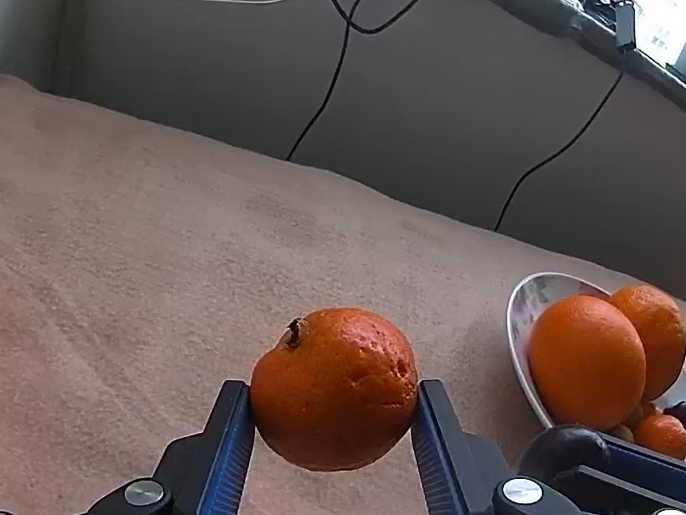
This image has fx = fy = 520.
Seen from the camera, the tangerine seen at x=333, y=386 lies at a depth of 105 mm.
The real width of the tangerine seen at x=333, y=386 is roughly 38 mm.
